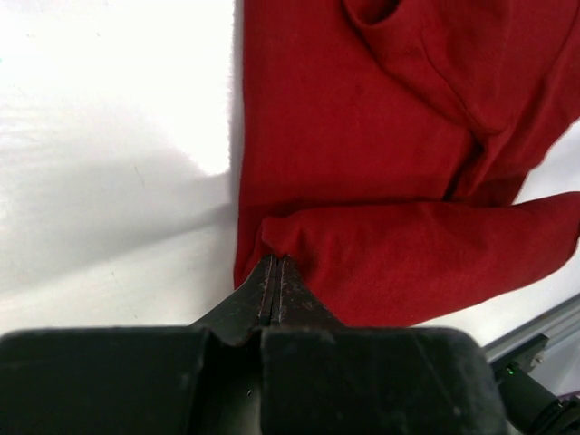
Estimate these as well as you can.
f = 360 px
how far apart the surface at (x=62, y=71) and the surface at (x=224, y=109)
5.5 centimetres
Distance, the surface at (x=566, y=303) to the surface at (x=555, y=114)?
37.7 centimetres
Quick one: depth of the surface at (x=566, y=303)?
47.3 centimetres
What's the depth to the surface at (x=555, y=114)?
21.3 centimetres
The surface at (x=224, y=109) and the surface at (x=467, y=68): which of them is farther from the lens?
The surface at (x=467, y=68)
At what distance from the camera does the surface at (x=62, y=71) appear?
11.1 centimetres
